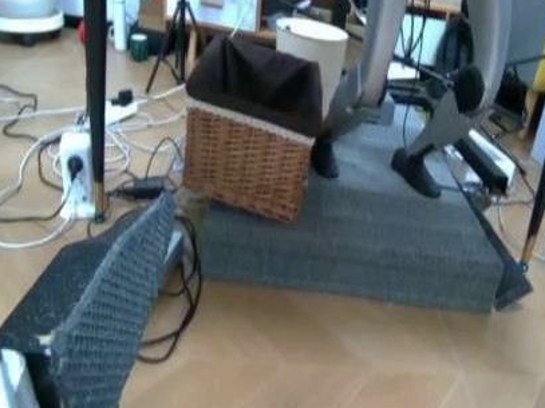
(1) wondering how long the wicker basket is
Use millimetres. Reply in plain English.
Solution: close to 282 millimetres
